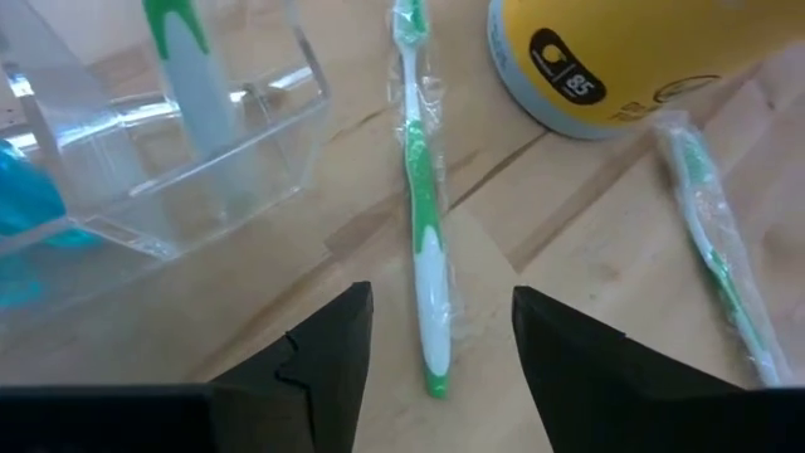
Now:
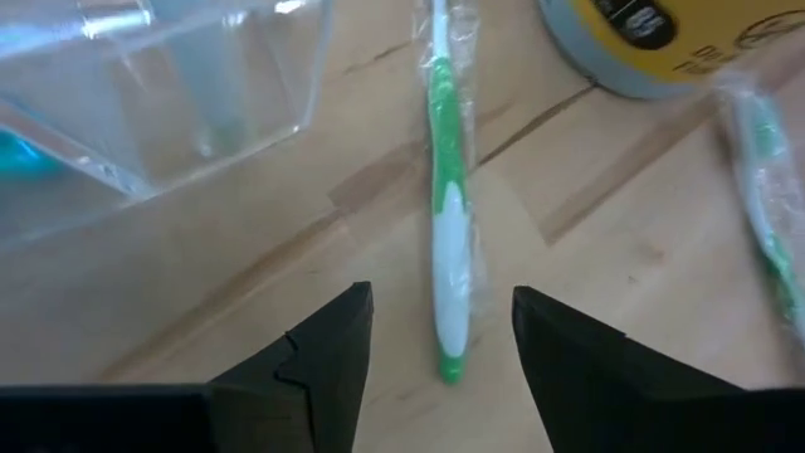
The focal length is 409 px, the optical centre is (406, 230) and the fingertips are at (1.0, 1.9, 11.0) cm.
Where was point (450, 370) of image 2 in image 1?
[436, 387]
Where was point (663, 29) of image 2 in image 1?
[594, 90]
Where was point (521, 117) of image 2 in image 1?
[486, 163]
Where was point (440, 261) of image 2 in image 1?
[423, 294]
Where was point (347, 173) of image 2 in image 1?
[340, 222]
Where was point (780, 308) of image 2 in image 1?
[724, 313]
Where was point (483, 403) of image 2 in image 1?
[467, 415]
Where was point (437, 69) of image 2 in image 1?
[411, 131]
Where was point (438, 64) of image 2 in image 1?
[411, 127]
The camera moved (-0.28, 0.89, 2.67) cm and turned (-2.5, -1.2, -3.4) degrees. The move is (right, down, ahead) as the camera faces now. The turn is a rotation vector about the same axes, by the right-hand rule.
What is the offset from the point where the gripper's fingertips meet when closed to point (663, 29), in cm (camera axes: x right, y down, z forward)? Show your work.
Match in image 1: (594, 90)
Lens distortion: small
Without the rotation = (594, 90) rotated by (2.5, 1.2, 3.4) degrees = (616, 80)
Shift in y = 80 - 29 = 51 px
Pixels from centre = 80 - 230 = -150 px
Depth = (focal length × move down - pixels from centre × move ahead) / shift = (409 × 0.89 - (-150) × 2.67) / 51 = (364.01 - (-400.5)) / 51 = 764.51 / 51 = 15.0 cm
Right of the camera ≈ 9.6 cm
Down from the camera ≈ -7.5 cm
From the fingertips = (right, down, depth) - fingertips = (9.6, -7.5, 15.0) - (1.0, 1.9, 11.0) = (8.6, -9.4, 4.0) cm
Between the fingers? no
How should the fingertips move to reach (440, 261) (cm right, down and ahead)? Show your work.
Match in image 1: (423, 294)
Lens distortion: small
Without the rotation = (423, 294) rotated by (2.5, 1.2, 3.4) degrees = (428, 277)
Shift in y = 277 - 261 = 16 px
Pixels from centre = 277 - 230 = 47 px
Depth = (focal length × move down - pixels from centre × move ahead) / shift = (409 × 0.89 - 47 × 2.67) / 16 = (364.01 - 125.49) / 16 = 238.52 / 16 = 14.9 cm
Right of the camera = (x - centre x) × depth / focal length = (440 - 406) × 14.9 / 409 = 1.2 cm
Down from the camera = (y - centre y) × depth / focal length = (261 - 230) × 14.9 / 409 = 1.1 cm
From the fingertips = (right, down, depth) - fingertips = (1.2, 1.1, 14.9) - (1.0, 1.9, 11.0) = (0.2, -0.8, 3.9) cm
Between the fingers? no
